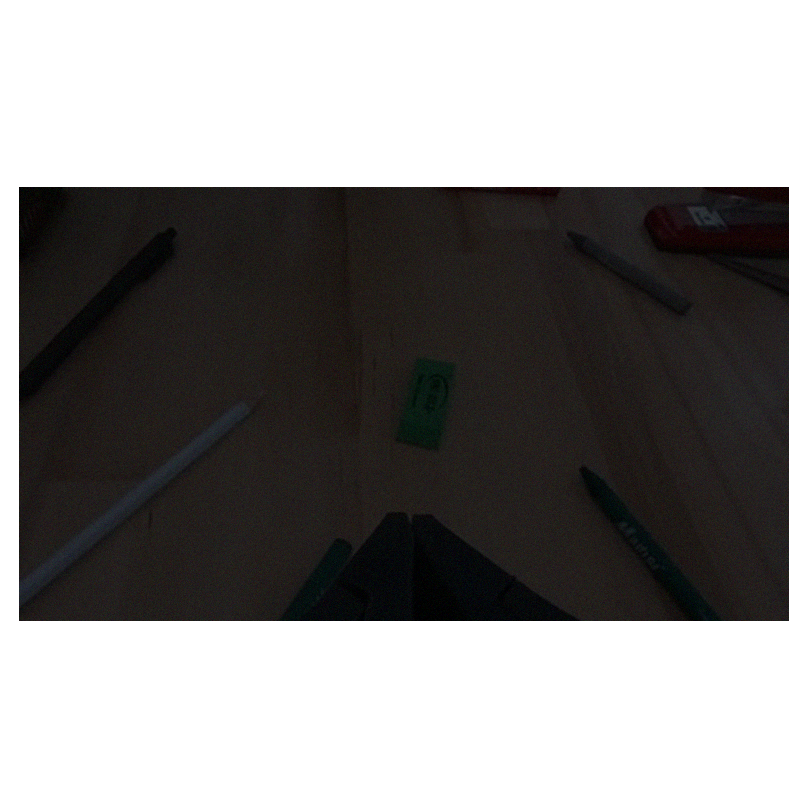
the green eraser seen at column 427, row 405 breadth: 19 mm
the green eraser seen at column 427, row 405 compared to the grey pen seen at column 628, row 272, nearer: the green eraser
